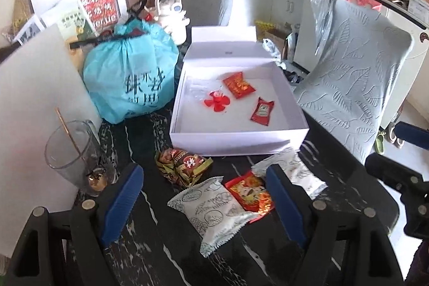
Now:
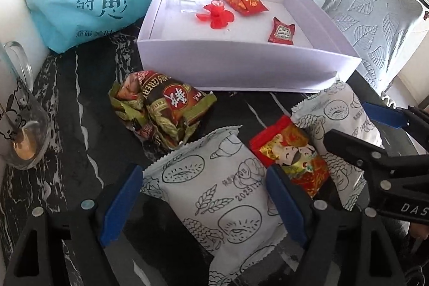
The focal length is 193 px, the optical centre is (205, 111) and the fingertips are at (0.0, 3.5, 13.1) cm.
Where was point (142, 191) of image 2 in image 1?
[171, 205]
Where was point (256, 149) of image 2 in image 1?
[228, 187]
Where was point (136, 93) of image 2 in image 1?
[170, 160]
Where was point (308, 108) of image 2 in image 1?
[264, 165]
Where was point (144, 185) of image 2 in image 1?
[173, 203]
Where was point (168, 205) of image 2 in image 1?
[184, 214]
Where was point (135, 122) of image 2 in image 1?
[170, 174]
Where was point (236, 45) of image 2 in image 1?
[223, 135]
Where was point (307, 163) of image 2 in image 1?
[256, 195]
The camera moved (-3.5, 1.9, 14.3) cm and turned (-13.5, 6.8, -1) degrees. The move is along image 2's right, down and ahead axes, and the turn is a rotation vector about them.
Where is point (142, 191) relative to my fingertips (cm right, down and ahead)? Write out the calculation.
Same point in image 1: (171, 205)
Lens distortion: too large to triangulate
Depth ≈ 11.8 cm
Right of the camera ≈ -4.3 cm
Down from the camera ≈ 5.4 cm
Offset = (right, down, depth) - fingertips = (-4.3, 5.4, 11.8) - (0.0, 3.5, 13.1) = (-4.3, 1.9, -1.3) cm
Between the fingers? maybe
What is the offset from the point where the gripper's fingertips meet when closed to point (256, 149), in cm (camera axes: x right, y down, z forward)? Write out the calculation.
Same point in image 1: (228, 187)
Lens distortion: small
Corrected for the turn = (228, 187) rotated by (13.5, -6.8, 1) degrees = (203, 138)
Parallax in x = 203 - 256 = -53 px
Pixels from centre = 203 - 205 = -2 px
Depth = (focal length · move right - pixels from centre · move ahead) / parallax = (193 · (-3.5) - (-2) · 14.3) / (-53) = (-675.5 - (-28.6)) / (-53) = -646.9 / (-53) = 12.2 cm
Right of the camera ≈ 3.4 cm
Down from the camera ≈ 2.5 cm
Offset = (right, down, depth) - fingertips = (3.4, 2.5, 12.2) - (0.0, 3.5, 13.1) = (3.4, -1.0, -0.9) cm
Between the fingers? maybe
